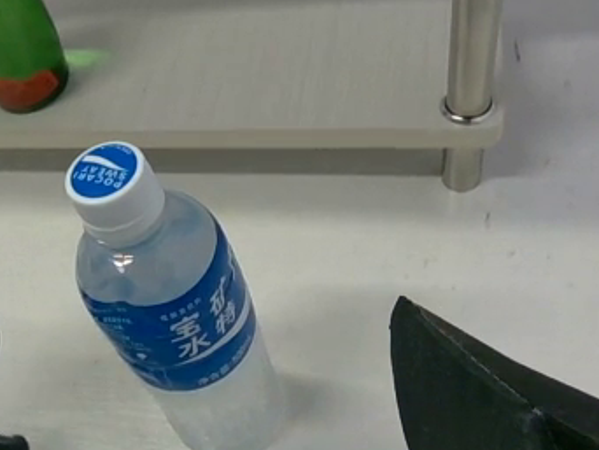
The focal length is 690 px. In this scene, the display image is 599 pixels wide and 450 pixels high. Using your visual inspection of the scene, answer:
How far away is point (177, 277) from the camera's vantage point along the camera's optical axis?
248 millimetres

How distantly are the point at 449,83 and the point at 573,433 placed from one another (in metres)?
0.348

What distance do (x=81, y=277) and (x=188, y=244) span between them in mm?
45

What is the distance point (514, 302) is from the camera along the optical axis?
16.34 inches

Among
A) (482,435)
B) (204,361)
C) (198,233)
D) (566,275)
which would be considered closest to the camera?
(482,435)

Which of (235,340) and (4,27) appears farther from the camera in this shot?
(4,27)

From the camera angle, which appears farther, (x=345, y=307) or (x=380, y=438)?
(x=345, y=307)

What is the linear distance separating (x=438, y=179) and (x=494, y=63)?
10.2 cm

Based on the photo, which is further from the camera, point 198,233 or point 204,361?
point 204,361

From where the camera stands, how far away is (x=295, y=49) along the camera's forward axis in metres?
0.477

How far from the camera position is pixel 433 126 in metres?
0.417

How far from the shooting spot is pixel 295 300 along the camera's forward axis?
0.433m

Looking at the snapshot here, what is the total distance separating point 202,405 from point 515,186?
0.262 meters

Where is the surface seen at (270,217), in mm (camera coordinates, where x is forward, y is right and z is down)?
(474, -21, -5)

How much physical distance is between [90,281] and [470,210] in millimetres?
279

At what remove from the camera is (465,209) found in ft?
1.505

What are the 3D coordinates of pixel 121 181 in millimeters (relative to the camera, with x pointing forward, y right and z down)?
(223, -59, -14)

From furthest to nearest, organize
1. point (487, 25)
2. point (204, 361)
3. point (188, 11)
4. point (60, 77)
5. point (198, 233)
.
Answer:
point (188, 11)
point (60, 77)
point (487, 25)
point (204, 361)
point (198, 233)

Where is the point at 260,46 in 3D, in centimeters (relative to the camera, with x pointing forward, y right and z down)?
(48.3, -2.8, -12.5)

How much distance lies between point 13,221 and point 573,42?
44.1 cm

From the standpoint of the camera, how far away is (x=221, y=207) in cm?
48.6

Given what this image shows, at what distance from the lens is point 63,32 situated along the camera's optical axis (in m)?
0.530

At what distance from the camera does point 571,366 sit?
0.387 meters
